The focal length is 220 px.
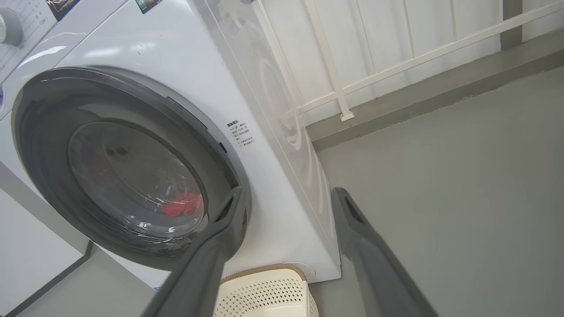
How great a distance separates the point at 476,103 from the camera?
96.5 centimetres

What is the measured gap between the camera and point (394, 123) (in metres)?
1.136

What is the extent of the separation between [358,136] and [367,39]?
51.2cm

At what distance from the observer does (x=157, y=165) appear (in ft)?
1.728

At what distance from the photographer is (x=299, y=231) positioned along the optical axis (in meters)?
0.489

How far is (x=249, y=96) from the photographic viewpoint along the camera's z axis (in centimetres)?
36.4

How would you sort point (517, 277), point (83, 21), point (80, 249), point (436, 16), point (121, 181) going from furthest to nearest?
1. point (80, 249)
2. point (436, 16)
3. point (121, 181)
4. point (517, 277)
5. point (83, 21)

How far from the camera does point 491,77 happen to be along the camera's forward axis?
960 mm

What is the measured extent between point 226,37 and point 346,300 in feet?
2.089

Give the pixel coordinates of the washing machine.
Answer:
(273, 115)

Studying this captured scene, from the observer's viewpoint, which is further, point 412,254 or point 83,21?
point 412,254

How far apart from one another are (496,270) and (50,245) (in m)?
2.382

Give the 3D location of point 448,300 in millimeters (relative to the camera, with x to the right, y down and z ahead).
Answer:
(363, 276, 453)

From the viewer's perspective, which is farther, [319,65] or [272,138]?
[319,65]

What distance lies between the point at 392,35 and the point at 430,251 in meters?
1.129

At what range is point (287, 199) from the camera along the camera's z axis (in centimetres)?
44.1

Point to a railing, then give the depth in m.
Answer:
(404,66), 1.124 m

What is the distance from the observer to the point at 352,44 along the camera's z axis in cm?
118.2

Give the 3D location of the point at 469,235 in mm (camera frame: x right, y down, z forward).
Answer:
(482, 157, 539)
